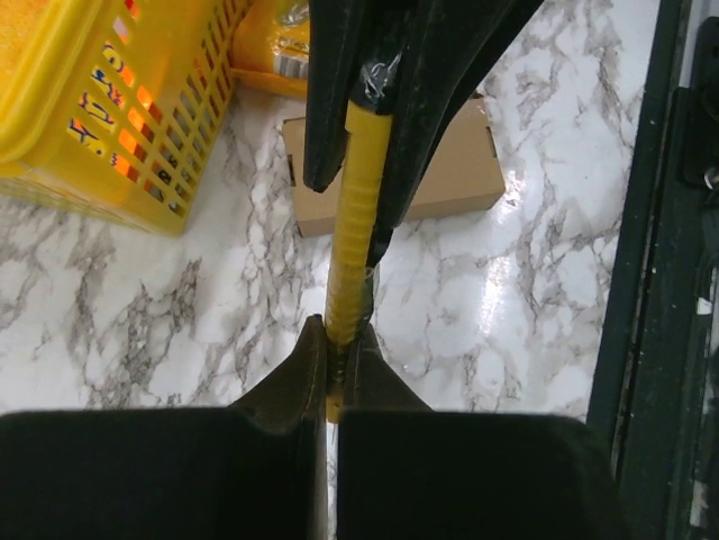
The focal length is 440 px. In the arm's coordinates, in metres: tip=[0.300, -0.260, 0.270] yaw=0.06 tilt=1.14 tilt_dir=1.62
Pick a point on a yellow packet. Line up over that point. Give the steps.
Yellow packet: at (271, 44)
Going straight down, the gripper lands at: (343, 330)
Error right in the picture ≈ -0.071 m
Error up in the picture ≈ 0.277 m
Picture right, in the arm's axes = (cos(yaw), sin(yaw)) = (cos(0.06), sin(0.06)) = (0.998, 0.060)
Picture up, in the arm's axes = (-sin(yaw), cos(yaw)) = (-0.060, 0.998)
Move = error right × picture right + error up × picture up = -0.071 × (0.998, 0.060) + 0.277 × (-0.060, 0.998) = (-0.087, 0.272) m
New position = tip + move = (0.300, -0.260) + (-0.087, 0.272) = (0.213, 0.012) m
Distance to move = √((-0.087)² + 0.272²) = 0.286 m
Lined up before moving (within 0.02 m)? 0.286 ≥ 0.02, so no
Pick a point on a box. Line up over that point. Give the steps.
Box: at (463, 182)
Going straight down, the gripper lands at: (343, 330)
Error right in the picture ≈ 0.095 m
Error up in the picture ≈ 0.152 m
Picture right, in the arm's axes = (cos(yaw), sin(yaw)) = (cos(0.06), sin(0.06)) = (0.998, 0.060)
Picture up, in the arm's axes = (-sin(yaw), cos(yaw)) = (-0.060, 0.998)
Move = error right × picture right + error up × picture up = 0.095 × (0.998, 0.060) + 0.152 × (-0.060, 0.998) = (0.086, 0.157) m
New position = tip + move = (0.300, -0.260) + (0.086, 0.157) = (0.386, -0.103) m
Distance to move = √(0.086² + 0.157²) = 0.179 m
Lined up before moving (within 0.02 m)? 0.179 ≥ 0.02, so no
